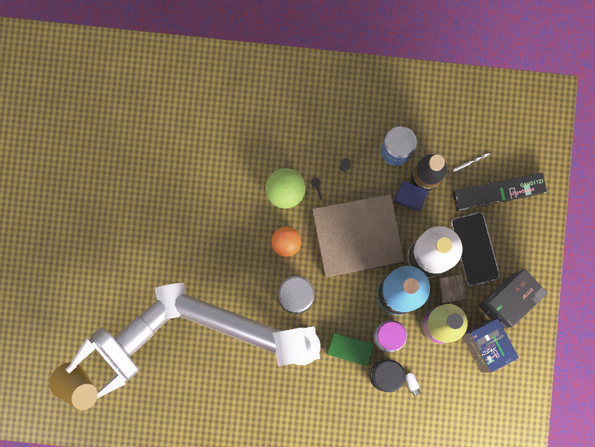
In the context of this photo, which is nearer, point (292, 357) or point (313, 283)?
point (292, 357)

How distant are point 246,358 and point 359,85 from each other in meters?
0.63

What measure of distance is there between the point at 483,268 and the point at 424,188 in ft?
0.70

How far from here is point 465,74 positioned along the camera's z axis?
3.11 metres

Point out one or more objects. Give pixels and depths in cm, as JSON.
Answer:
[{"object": "box", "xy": [489, 346], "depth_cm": 289.6}, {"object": "jar", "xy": [390, 336], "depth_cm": 295.3}]

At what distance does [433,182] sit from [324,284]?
12.89 inches

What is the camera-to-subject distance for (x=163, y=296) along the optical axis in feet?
9.51

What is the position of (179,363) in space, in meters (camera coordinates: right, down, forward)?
(-0.248, 0.295, 3.037)

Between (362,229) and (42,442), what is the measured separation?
2.639 feet

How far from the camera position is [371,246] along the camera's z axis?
3032 millimetres

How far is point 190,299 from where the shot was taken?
2889 mm

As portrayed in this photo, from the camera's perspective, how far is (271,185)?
3008 millimetres

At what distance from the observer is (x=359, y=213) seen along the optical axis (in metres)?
3.04

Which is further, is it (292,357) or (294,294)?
(294,294)

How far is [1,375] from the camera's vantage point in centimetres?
302.9

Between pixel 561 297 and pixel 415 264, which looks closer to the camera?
pixel 415 264

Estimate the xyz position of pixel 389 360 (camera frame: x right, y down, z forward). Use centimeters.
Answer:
(18.6, 27.7, 292.4)

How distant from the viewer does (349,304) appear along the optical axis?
120.22 inches
